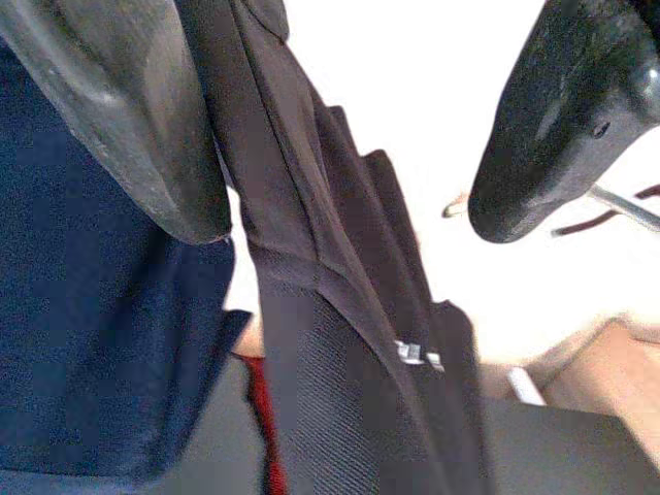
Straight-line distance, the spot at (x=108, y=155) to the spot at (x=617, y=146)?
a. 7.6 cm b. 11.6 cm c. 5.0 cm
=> a.
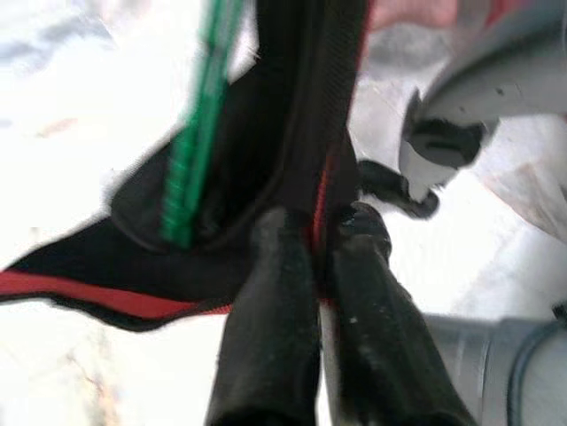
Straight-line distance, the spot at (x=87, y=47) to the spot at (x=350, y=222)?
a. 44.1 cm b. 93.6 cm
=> b.
